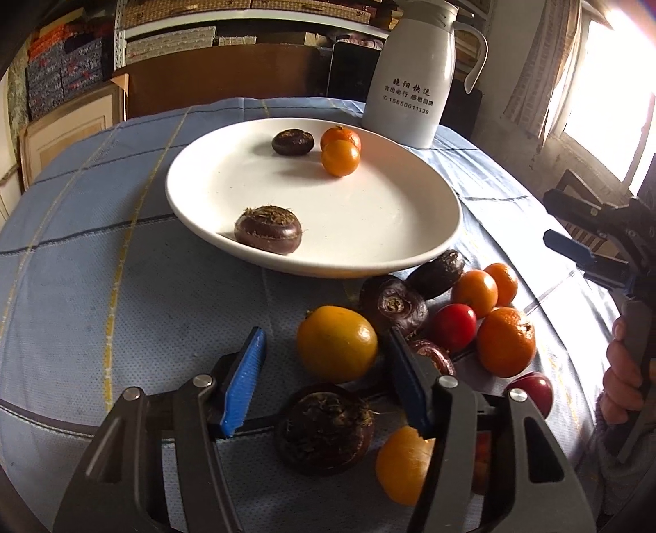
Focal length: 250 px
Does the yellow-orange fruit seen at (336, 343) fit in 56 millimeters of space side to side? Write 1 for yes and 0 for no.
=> 1
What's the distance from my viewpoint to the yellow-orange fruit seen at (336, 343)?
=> About 0.101 meters from the camera.
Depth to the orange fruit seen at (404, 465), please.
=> Estimated at 0.073 meters.
